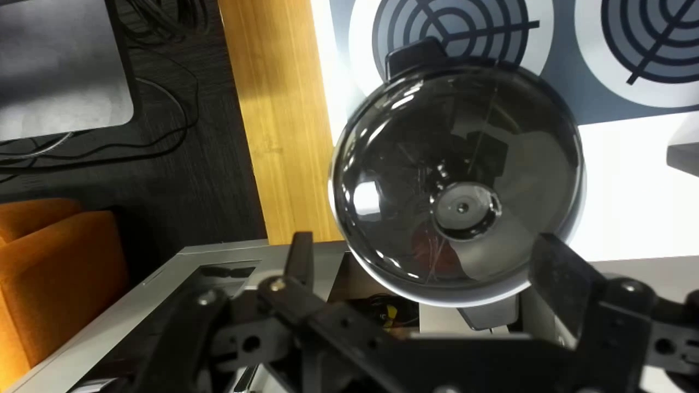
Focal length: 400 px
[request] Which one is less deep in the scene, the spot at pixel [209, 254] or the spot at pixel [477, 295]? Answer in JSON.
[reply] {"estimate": "spot at pixel [477, 295]"}
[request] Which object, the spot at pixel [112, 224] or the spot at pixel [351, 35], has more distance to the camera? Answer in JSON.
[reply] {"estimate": "spot at pixel [112, 224]"}
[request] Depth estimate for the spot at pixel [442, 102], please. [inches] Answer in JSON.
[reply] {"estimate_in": 6.7}
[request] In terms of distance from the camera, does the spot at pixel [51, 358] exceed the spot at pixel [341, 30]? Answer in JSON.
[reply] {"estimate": true}
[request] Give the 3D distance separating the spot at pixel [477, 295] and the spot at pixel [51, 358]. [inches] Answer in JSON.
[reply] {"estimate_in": 36.6}
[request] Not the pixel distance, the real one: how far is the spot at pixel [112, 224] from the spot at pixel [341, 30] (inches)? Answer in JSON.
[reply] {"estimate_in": 43.7}
